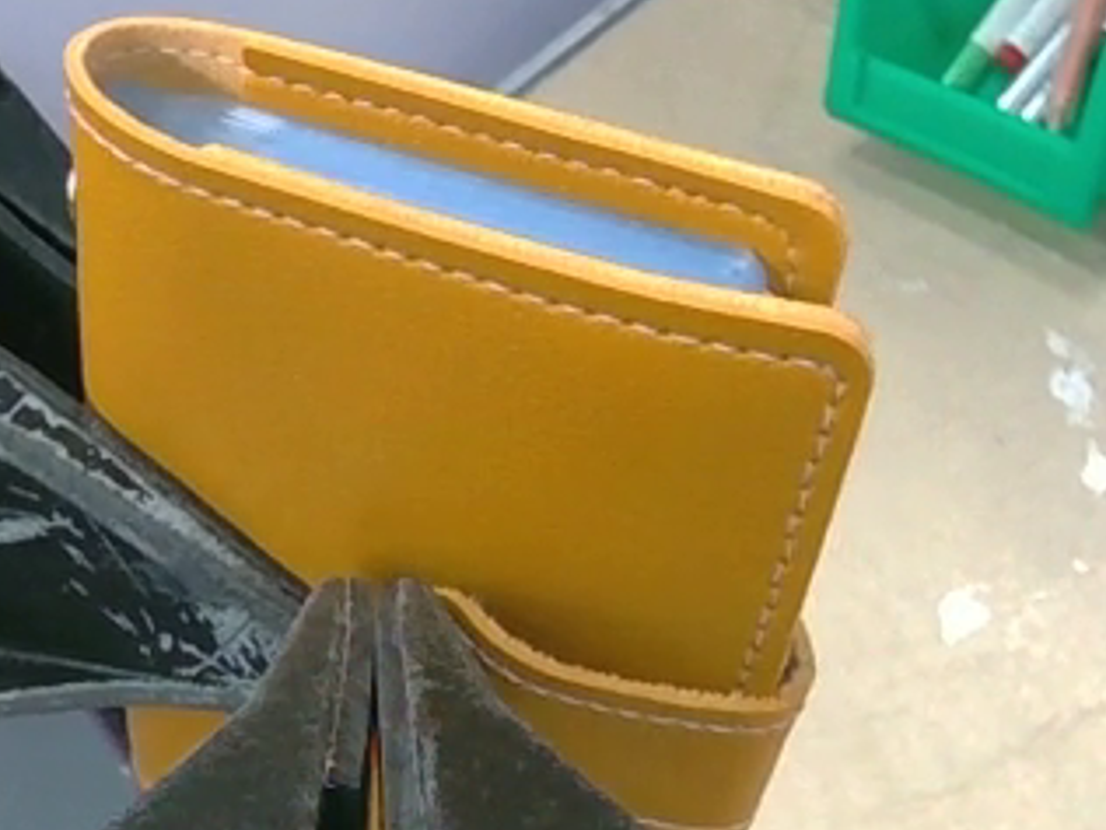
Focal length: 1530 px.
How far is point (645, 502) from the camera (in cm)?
12.9
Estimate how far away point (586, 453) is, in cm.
12.8
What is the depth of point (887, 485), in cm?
55.6
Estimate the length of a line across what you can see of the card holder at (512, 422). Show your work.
Real span ~ 7.2 cm
Opposite edges: (82, 333), (821, 537)
Span in the image = sqrt((821 - 82)**2 + (537 - 333)**2) = 767 px
